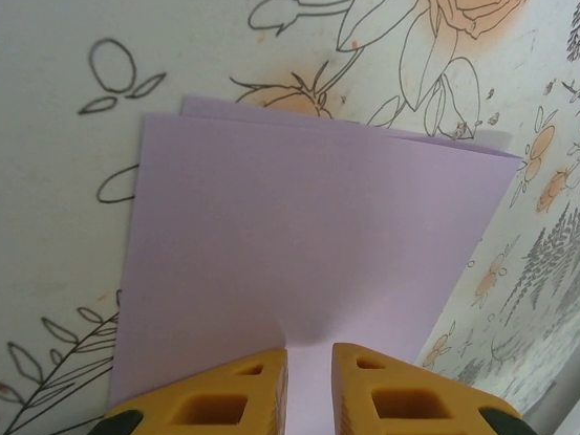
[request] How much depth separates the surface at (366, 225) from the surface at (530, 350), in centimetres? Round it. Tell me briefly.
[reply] It's 23 centimeters deeper.
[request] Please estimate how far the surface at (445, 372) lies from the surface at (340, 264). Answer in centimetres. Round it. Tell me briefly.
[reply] They're about 13 centimeters apart.
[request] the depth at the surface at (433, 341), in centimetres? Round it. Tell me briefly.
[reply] Its depth is about 16 centimeters.
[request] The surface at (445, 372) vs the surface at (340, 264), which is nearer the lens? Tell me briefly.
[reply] The surface at (340, 264) is the nearer one.
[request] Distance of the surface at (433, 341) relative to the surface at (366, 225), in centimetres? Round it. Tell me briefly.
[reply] Estimated: 9 centimeters.
